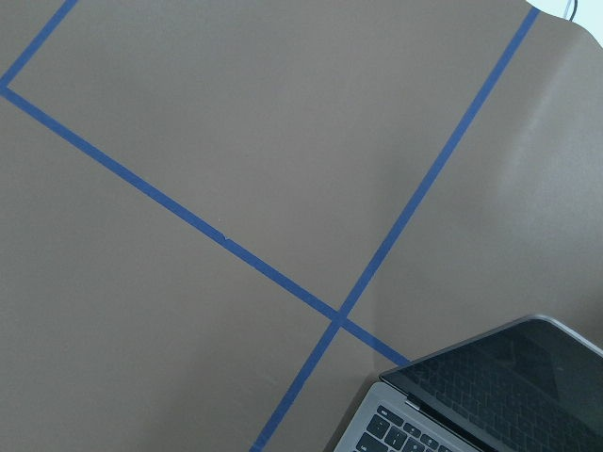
Along the camera's viewing axis, the surface at (576,312) is four hundred thirty-five millimetres out.
Comparing how far the surface at (464,386) and the surface at (548,105) are from the camera, the nearer is the surface at (464,386).
Measured point to point, the surface at (548,105) and the surface at (281,195) are two hundred ninety-nine millimetres apart.
The surface at (429,437) has a depth from the camera of four hundred six millimetres.
In this image, the depth of the surface at (389,52) is roughly four hundred fifty-eight millimetres.
The distance separating the surface at (576,312) and the surface at (151,296) is roughly four hundred sixteen millimetres.
